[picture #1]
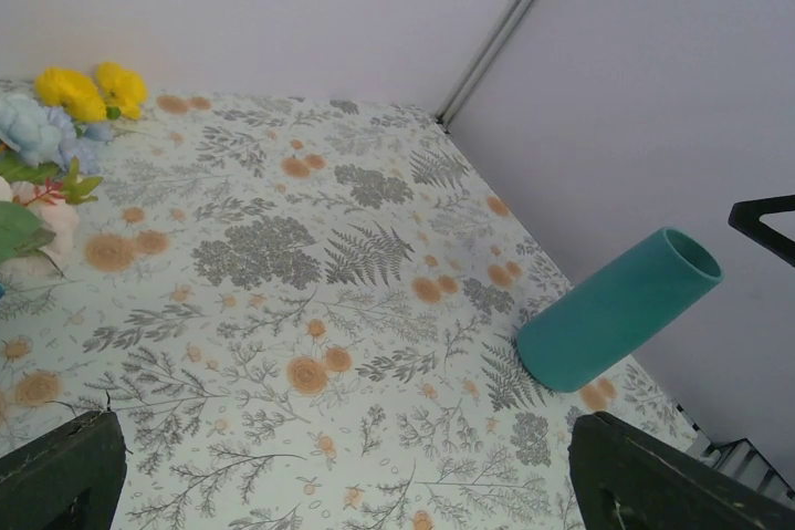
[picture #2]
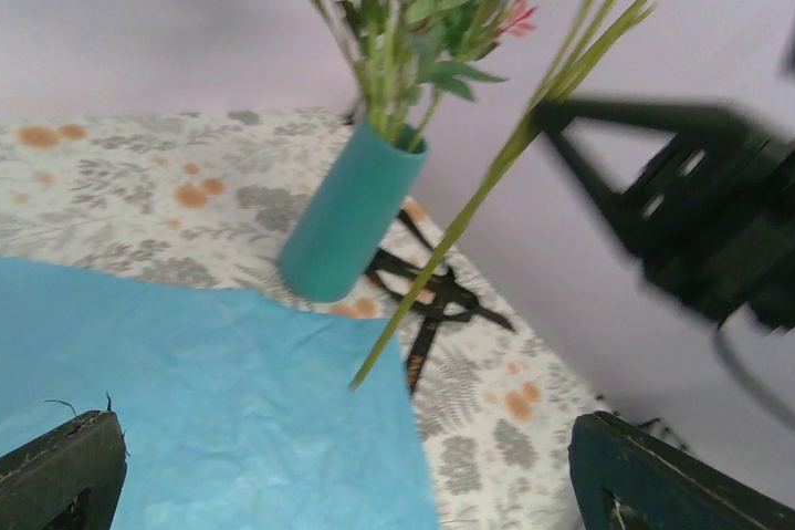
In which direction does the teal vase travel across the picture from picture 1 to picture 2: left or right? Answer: left
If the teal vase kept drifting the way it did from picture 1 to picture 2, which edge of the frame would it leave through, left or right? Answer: left
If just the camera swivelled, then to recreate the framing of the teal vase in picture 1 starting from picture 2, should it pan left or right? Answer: left
